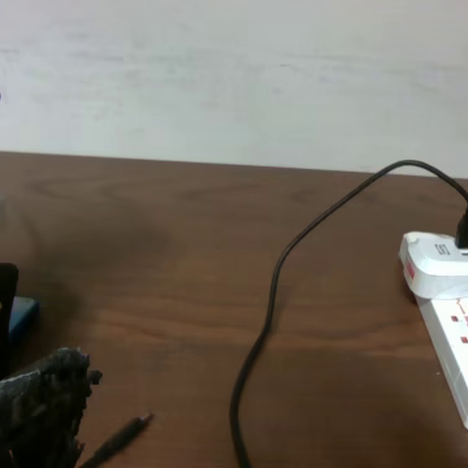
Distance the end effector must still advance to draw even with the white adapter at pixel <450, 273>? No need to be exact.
About 22 cm.
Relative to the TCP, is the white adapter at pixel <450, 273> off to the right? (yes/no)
Yes.
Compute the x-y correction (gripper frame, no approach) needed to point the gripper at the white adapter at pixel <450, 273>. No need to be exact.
13 cm right, then 10 cm down.
